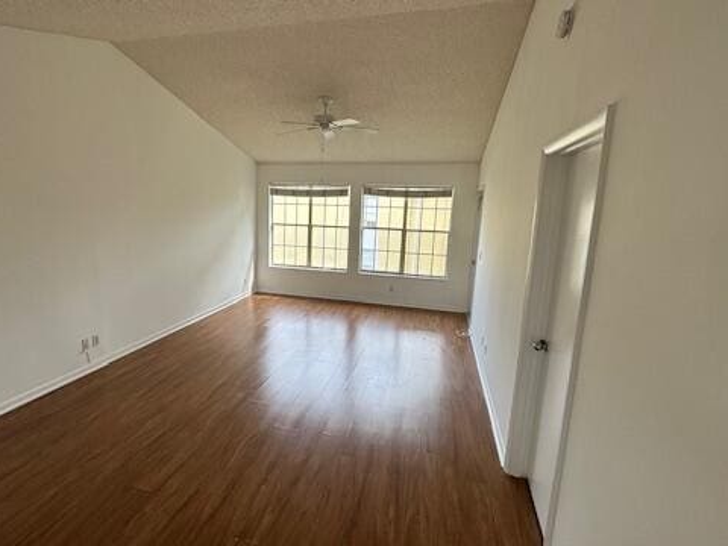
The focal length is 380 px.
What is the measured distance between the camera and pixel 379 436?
2844mm

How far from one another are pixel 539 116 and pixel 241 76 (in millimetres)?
3106

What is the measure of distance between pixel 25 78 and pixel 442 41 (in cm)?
336

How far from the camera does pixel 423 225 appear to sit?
6.89 metres

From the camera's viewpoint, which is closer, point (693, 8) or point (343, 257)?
point (693, 8)

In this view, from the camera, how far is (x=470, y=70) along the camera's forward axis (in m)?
3.72

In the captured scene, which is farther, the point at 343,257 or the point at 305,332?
the point at 343,257

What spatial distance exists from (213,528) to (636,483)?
1870 mm

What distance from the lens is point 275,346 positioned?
4535 mm

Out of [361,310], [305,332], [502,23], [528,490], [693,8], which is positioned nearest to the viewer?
[693,8]

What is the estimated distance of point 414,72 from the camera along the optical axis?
12.4 feet

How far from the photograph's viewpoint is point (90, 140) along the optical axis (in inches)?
132

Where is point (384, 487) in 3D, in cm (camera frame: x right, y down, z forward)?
(11, 129, 232)

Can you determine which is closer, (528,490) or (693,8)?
(693,8)

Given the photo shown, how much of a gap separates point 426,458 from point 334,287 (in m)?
4.82

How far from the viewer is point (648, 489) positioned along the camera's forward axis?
41.3 inches

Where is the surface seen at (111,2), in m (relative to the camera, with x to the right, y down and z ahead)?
(-1.79, -1.91, 2.53)

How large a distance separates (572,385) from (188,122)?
16.9 feet

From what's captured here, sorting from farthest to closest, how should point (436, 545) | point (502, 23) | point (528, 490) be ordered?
point (502, 23) > point (528, 490) > point (436, 545)

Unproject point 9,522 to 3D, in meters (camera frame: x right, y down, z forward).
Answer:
(-1.83, 1.29, 1.81)

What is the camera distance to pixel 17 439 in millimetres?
2441

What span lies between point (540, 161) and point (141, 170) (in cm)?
396

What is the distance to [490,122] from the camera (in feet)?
15.9
